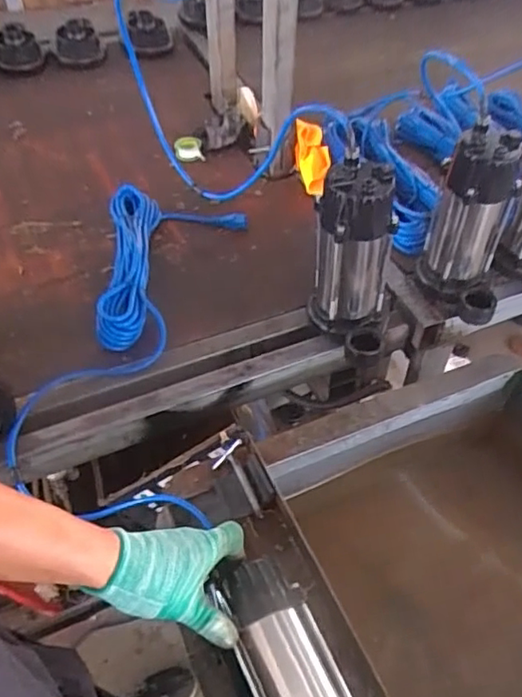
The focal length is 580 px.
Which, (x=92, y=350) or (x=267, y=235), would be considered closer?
(x=92, y=350)

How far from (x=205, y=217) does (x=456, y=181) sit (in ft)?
1.49

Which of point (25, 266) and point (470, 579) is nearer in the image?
point (470, 579)

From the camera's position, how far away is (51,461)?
75.9 centimetres

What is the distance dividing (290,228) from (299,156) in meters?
0.17

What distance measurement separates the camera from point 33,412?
0.79 meters

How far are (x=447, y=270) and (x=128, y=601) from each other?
2.197 ft

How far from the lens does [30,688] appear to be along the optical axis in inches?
13.74

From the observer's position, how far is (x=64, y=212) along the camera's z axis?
3.597 feet

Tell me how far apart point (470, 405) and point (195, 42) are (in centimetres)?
111.9

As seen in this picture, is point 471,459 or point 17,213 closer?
point 471,459

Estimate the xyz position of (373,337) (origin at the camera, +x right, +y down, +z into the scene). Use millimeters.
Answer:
(160, -13, 816)

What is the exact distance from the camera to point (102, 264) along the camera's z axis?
3.279 ft

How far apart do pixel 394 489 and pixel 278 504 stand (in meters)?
0.27

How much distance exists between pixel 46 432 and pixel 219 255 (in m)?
0.41

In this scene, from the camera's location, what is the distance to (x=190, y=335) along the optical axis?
88.5cm

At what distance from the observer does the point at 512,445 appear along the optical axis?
85.4cm

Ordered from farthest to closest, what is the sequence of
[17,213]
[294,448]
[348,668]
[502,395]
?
[17,213]
[502,395]
[294,448]
[348,668]

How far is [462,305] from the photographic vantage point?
865 mm

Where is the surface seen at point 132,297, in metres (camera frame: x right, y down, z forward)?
(-0.178, -0.066, 0.865)

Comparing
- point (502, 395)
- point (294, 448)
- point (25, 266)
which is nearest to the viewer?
point (294, 448)

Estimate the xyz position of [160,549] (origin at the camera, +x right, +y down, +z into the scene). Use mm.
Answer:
(-83, 169, 475)

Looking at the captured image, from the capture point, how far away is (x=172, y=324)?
0.90 meters
